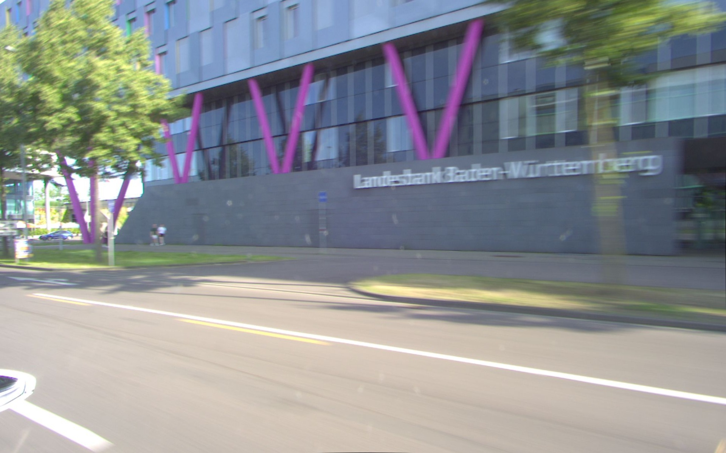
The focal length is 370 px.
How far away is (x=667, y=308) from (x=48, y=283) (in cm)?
1622

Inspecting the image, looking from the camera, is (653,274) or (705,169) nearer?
(653,274)

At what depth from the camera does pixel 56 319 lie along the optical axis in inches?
259

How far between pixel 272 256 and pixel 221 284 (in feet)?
27.8

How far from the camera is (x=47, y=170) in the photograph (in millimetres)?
21751

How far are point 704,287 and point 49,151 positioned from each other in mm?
29596

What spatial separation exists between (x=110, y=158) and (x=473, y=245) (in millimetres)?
17457

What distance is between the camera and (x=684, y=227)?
60.2ft

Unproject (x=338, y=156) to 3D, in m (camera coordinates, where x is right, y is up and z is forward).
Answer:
(-1.69, 4.99, 25.14)

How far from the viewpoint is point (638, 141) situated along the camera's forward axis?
1615cm

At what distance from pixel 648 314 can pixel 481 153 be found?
1529 cm

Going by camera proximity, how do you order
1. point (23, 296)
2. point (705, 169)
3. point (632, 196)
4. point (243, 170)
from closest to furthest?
point (23, 296) → point (632, 196) → point (705, 169) → point (243, 170)

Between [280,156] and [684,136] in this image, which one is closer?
[684,136]

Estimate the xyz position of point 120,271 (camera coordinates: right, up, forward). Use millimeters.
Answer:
(-9742, -1466, 14911)

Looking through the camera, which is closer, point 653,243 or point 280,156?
point 653,243

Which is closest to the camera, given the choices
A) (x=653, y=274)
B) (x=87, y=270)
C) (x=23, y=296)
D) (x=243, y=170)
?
(x=23, y=296)

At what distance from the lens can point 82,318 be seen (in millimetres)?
6745

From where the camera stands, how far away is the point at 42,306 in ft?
25.7

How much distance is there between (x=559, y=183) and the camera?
1765 cm

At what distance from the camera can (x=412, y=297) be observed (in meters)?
8.03

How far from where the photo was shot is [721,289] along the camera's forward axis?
27.8 feet

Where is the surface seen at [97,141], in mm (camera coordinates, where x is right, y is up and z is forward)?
(-11709, 3879, 16343)

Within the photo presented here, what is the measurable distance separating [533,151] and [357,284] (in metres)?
12.9
